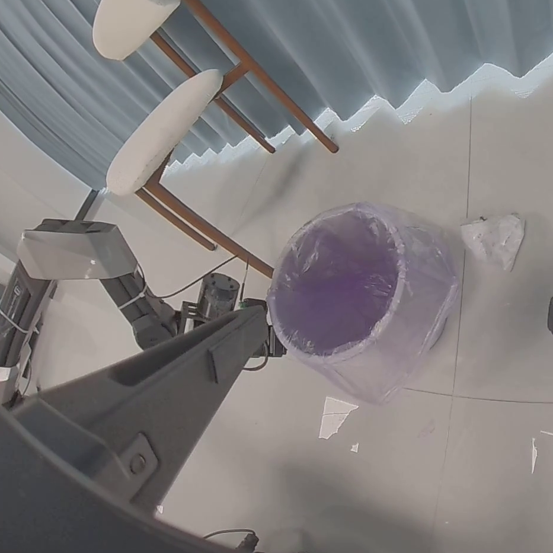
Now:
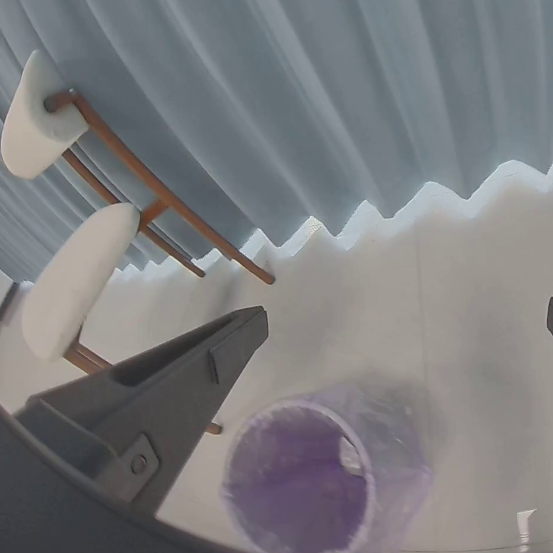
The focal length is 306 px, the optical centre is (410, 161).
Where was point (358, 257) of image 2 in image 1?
[415, 129]
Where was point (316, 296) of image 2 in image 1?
[375, 160]
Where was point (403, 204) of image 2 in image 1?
[460, 81]
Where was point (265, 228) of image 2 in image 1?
[334, 104]
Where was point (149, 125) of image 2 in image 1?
[233, 7]
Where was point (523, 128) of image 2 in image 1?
out of view
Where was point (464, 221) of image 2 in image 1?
[518, 99]
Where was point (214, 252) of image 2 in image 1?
[286, 129]
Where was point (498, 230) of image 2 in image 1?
[548, 109]
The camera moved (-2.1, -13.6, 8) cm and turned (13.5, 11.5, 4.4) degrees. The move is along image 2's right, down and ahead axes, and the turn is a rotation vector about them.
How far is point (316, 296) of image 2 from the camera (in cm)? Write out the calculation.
Match in image 1: (375, 160)
Lens distortion: too large to triangulate
Depth: about 72.9 cm
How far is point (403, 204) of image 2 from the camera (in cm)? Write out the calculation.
Match in image 1: (460, 81)
Lens distortion: small
Without the rotation = (460, 81) rotated by (-13.5, -11.5, -4.4) degrees = (394, 154)
Shift in y = 154 - 204 = -50 px
Pixels from centre = 154 - 161 = -7 px
Depth = (focal length * move down - pixels from centre * move ahead) / shift = (306 * (-13.6) - (-7) * 8) / (-50) = (-4161.6 - (-56)) / (-50) = -4105.6 / (-50) = 82.1 cm
